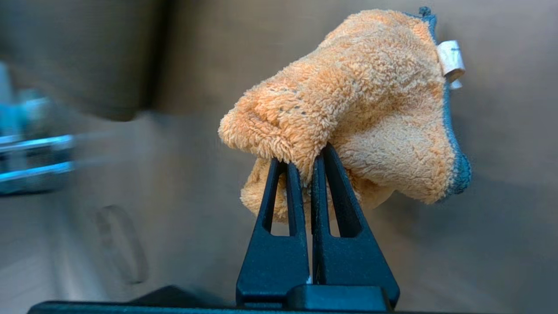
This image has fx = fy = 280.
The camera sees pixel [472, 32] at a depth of eighteen centimetres.
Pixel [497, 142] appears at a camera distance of nineteen centimetres.
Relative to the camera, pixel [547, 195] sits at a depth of eighteen centimetres.
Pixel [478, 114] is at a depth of nineteen centimetres.
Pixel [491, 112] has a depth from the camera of nineteen centimetres.
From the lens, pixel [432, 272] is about twenty-four centimetres away.
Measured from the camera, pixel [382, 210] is twenty-six centimetres away.
